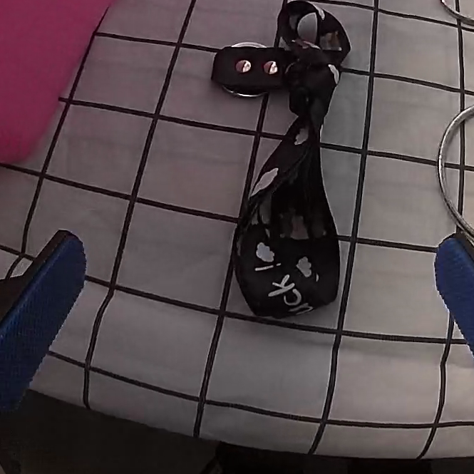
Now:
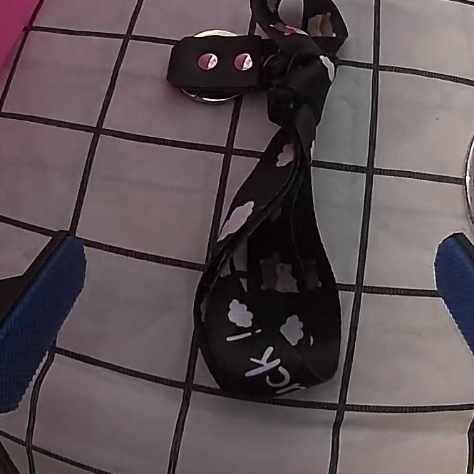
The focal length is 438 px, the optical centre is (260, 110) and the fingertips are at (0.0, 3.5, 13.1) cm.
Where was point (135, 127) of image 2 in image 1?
[185, 114]
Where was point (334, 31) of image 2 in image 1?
[340, 46]
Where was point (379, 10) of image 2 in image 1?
[376, 29]
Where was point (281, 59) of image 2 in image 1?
[299, 66]
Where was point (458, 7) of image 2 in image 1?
[440, 28]
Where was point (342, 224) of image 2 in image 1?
[342, 191]
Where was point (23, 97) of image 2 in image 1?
[92, 89]
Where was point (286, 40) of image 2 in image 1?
[304, 52]
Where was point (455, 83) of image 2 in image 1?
[433, 88]
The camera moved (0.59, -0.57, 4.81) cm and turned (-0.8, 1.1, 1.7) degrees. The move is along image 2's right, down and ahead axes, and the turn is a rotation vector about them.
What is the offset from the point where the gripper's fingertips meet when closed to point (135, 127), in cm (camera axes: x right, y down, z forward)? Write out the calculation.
In image 1: (185, 114)
Lens distortion: too large to triangulate
Depth by eye ≈ 14.8 cm
Right of the camera ≈ -4.4 cm
Down from the camera ≈ 0.6 cm
Offset = (right, down, depth) − fingertips = (-4.4, 0.6, 14.8) − (0.0, 3.5, 13.1) = (-4.4, -2.9, 1.7) cm
Between the fingers? no
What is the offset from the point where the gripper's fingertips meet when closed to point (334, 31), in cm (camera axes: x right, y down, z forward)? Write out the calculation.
In image 1: (340, 46)
Lens distortion: small
Corrected for the turn = (340, 46) rotated by (0.8, -1.1, -1.7) degrees = (329, 38)
Shift in y = 38 − 31 = 7 px, too small to triangulate
Depth by eye ≈ 15.6 cm
Right of the camera = (x − centre x) × depth / focal length = (334 − 260) × 15.6 / 438 = 2.6 cm
Down from the camera = (y − centre y) × depth / focal length = (31 − 110) × 15.6 / 438 = -2.8 cm
Offset = (right, down, depth) − fingertips = (2.6, -2.8, 15.6) − (0.0, 3.5, 13.1) = (2.6, -6.3, 2.5) cm
Between the fingers? no
